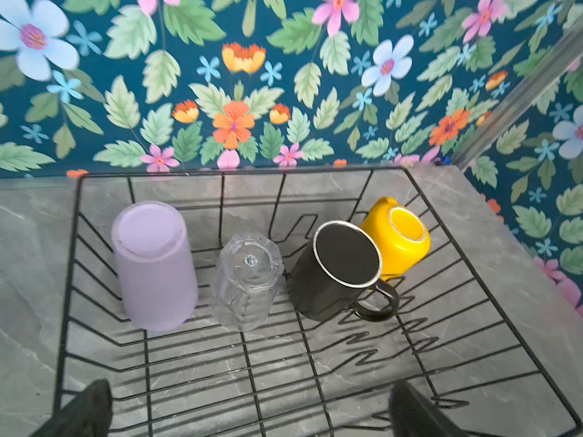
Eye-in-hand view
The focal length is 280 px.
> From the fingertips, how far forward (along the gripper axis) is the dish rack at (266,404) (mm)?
147 millimetres
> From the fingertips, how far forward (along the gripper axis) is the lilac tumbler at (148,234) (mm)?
152 millimetres
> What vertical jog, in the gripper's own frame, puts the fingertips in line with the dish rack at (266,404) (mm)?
down 219 millimetres
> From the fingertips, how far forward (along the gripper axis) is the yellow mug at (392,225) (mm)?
243 millimetres
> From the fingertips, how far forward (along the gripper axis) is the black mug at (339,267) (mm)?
186 millimetres
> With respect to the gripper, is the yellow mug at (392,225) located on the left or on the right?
right
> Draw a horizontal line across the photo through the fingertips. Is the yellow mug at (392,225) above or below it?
above
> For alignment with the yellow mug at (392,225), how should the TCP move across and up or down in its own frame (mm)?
right 173 millimetres and down 52 millimetres
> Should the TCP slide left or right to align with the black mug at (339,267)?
right
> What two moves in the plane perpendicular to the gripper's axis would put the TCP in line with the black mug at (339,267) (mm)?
right 94 millimetres and down 71 millimetres
